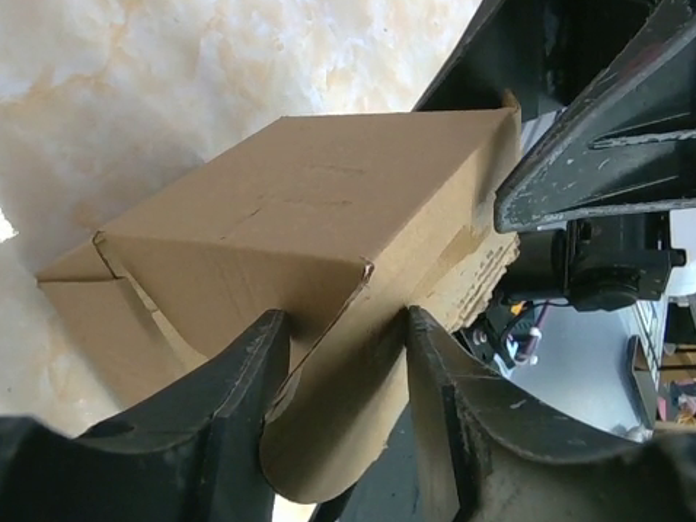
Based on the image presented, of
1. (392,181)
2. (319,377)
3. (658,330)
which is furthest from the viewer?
(658,330)

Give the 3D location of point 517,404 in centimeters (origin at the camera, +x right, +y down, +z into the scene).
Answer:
(2.5, 2.1, 8.4)

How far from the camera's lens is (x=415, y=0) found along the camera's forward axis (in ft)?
1.564

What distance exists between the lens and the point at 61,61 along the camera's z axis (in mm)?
237

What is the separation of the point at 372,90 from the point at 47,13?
0.760 ft

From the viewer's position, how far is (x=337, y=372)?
130 mm

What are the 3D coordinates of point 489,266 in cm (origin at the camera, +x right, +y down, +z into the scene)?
(4.9, 0.2, 19.8)

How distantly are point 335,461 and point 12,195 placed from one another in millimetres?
167

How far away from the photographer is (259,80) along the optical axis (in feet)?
1.070

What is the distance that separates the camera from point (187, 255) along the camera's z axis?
0.160 m

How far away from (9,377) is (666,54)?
242mm

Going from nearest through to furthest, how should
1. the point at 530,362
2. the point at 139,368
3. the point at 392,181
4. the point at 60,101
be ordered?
the point at 392,181, the point at 139,368, the point at 60,101, the point at 530,362

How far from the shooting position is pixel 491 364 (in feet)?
1.662

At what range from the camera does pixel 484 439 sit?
6.9cm

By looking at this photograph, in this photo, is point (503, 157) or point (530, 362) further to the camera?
point (530, 362)

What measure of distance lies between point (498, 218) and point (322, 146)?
0.214ft

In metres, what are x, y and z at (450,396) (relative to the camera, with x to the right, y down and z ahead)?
(0.016, 0.021, 0.090)

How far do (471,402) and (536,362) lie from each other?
0.539m

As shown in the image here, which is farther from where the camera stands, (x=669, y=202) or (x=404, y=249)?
(x=669, y=202)

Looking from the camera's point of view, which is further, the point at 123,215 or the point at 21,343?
the point at 21,343

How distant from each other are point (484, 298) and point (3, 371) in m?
0.179

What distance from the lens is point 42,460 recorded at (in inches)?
1.52

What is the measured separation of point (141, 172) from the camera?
0.861 ft
